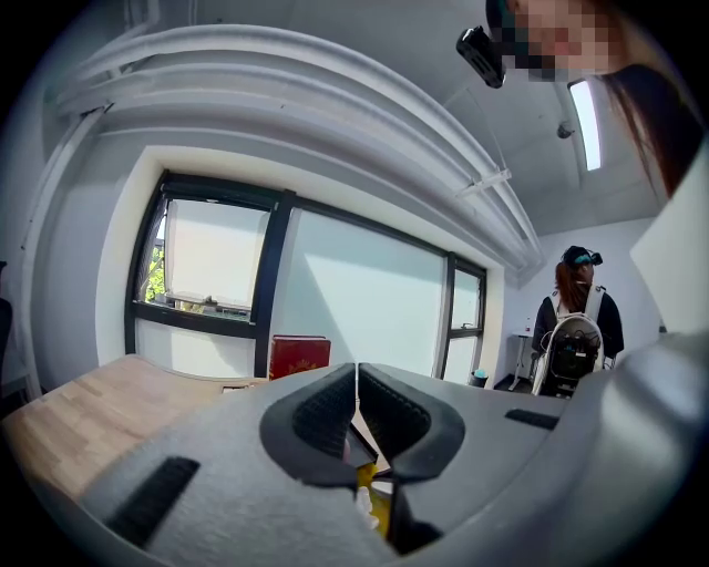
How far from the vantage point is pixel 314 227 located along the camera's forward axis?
3.686 ft

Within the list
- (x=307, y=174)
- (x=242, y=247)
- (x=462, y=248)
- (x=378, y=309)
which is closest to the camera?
(x=307, y=174)

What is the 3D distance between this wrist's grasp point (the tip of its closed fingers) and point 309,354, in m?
0.41

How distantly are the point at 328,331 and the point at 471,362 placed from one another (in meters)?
2.02

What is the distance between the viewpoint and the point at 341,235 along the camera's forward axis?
47.43 inches

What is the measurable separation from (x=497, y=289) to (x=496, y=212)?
1174mm

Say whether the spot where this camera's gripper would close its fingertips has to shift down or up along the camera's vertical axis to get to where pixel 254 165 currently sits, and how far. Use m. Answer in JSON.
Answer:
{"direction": "up", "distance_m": 0.685}

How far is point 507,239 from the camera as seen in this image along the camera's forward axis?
1466 mm

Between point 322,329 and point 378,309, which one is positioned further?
point 378,309

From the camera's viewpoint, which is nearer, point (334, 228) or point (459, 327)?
point (334, 228)

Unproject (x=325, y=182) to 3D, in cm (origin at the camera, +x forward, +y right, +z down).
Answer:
(85.8, -16.7, -56.5)

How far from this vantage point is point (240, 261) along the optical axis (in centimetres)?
101.2

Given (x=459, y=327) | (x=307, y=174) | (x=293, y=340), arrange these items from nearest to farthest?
(x=293, y=340) < (x=307, y=174) < (x=459, y=327)

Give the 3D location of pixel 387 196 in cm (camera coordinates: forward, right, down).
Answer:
(98.9, 20.8, -54.5)

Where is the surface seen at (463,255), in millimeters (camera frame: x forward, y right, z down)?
(1663, 1216, -296)

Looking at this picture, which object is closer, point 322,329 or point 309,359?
point 309,359

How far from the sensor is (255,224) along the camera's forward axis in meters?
1.04

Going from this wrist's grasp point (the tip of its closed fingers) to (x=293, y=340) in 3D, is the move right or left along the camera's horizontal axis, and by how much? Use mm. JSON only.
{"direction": "left", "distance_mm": 180}

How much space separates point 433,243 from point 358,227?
771 mm

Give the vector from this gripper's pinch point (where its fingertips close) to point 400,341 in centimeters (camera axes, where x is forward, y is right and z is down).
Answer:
(127.4, 39.2, 47.2)

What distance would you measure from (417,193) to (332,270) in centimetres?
84.3

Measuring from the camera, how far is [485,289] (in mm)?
1930

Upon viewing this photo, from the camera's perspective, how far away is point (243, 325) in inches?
33.25

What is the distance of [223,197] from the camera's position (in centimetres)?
81.2

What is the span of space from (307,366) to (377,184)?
104.5 cm

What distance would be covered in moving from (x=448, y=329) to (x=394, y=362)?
67.3cm

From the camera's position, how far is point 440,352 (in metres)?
1.55
